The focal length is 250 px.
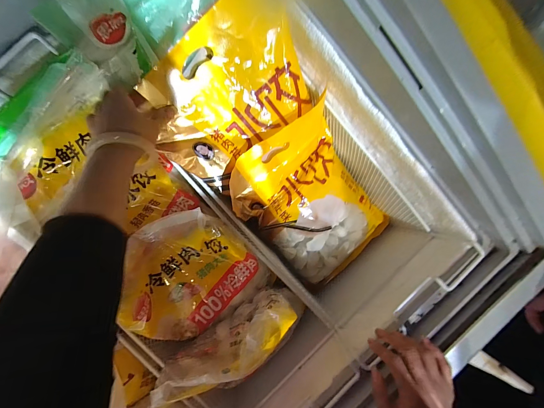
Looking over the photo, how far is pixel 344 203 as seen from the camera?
20.96 inches

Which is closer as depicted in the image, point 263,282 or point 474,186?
point 474,186

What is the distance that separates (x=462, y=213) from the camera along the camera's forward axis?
409 millimetres

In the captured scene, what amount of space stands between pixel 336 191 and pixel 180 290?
34.9cm

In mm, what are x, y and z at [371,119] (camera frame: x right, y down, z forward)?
(158, -135, 406)

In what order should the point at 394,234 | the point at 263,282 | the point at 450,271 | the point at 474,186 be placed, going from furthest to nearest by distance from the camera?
the point at 394,234 → the point at 263,282 → the point at 450,271 → the point at 474,186

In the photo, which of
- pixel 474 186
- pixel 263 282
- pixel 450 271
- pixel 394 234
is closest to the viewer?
pixel 474 186

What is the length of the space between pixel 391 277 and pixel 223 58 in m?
0.485

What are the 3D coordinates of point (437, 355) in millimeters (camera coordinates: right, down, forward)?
(222, 203, 341)

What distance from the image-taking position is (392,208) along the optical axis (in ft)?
1.823

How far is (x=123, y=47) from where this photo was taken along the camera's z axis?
0.377 m

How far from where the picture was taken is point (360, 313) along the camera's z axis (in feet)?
1.531

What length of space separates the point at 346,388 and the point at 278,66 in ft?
1.665

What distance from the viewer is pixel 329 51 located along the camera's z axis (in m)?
0.373

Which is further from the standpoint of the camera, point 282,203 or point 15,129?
point 282,203

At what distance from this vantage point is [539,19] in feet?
1.410

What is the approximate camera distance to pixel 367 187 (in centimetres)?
57.9

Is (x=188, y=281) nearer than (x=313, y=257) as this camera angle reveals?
Yes

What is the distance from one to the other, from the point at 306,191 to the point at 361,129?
0.495 feet

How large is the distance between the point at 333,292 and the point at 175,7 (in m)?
0.590

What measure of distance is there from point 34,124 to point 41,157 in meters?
0.056

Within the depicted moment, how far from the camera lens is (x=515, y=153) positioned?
0.327 m

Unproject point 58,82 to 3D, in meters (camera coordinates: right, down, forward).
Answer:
(-0.280, -0.159, 0.332)
